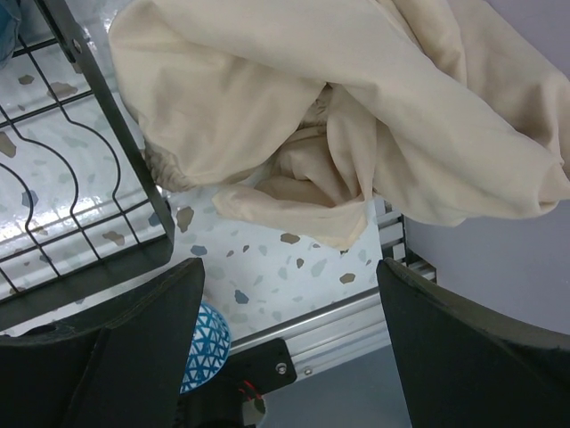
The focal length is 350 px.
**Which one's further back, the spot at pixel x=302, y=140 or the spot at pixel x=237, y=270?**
the spot at pixel x=237, y=270

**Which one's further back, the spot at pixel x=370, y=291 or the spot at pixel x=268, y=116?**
the spot at pixel x=370, y=291

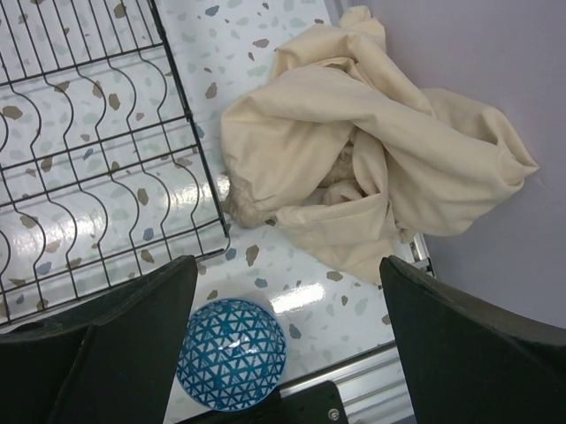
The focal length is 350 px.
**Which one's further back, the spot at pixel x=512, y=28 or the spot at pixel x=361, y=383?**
the spot at pixel x=361, y=383

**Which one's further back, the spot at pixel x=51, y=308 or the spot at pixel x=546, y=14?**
the spot at pixel x=51, y=308

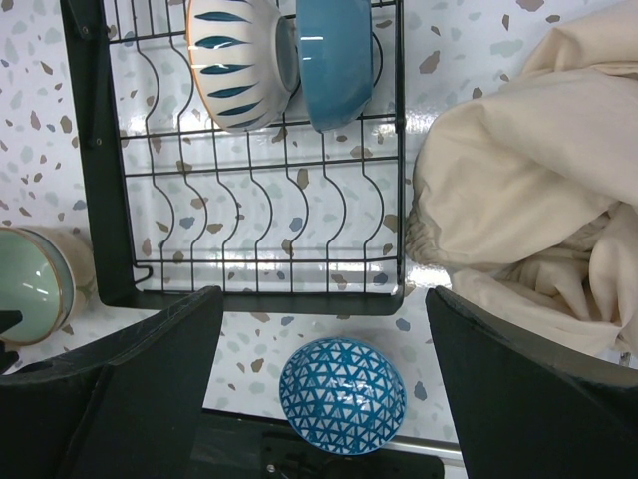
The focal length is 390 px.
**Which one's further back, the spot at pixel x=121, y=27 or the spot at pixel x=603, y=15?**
the spot at pixel x=121, y=27

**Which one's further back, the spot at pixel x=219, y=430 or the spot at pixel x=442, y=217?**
the spot at pixel x=219, y=430

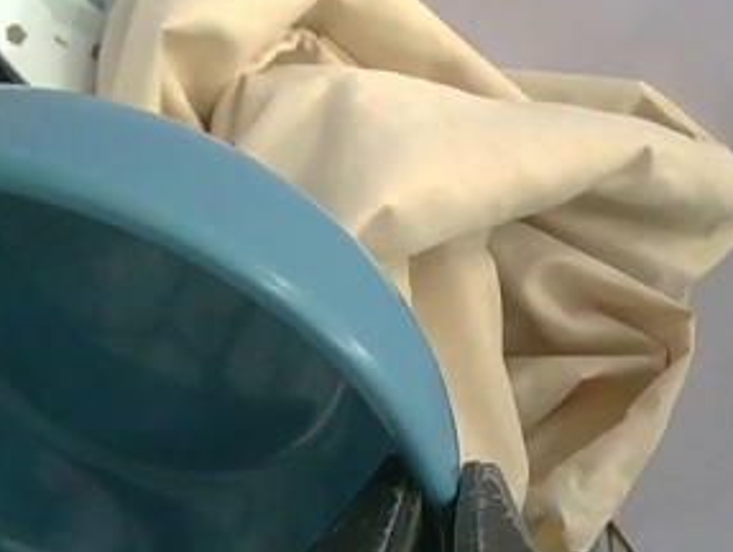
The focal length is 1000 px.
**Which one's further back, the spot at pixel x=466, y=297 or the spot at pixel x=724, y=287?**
the spot at pixel x=724, y=287

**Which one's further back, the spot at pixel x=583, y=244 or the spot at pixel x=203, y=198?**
the spot at pixel x=583, y=244

